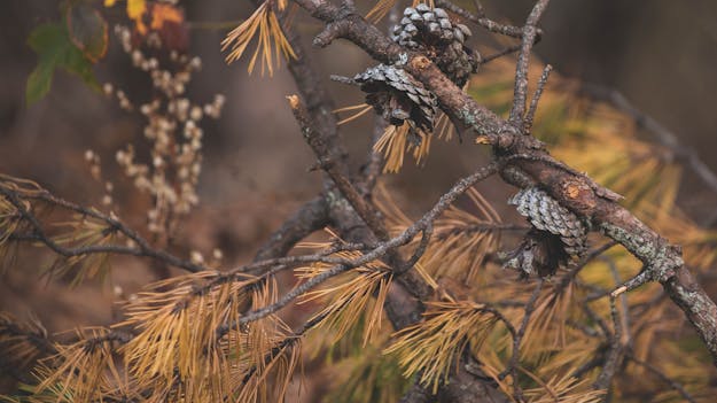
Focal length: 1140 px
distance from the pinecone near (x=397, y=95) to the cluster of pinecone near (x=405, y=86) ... 0.9 cm.
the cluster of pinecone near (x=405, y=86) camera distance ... 57.7 cm.
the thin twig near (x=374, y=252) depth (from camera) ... 57.8 cm.
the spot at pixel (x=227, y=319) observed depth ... 59.8 cm.
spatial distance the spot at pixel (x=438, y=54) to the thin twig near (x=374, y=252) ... 11.5 cm.
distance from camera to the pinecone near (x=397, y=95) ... 58.4 cm.
